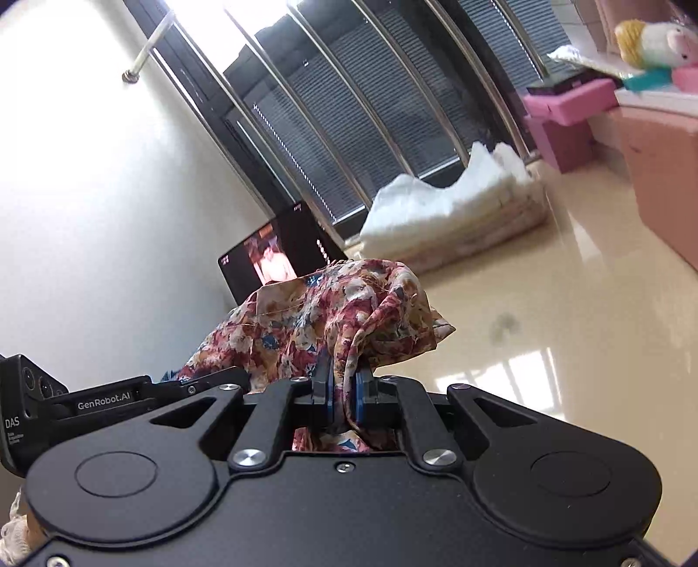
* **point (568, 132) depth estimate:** 16 inches
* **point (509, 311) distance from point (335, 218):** 25 inches
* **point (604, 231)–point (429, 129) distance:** 19 inches
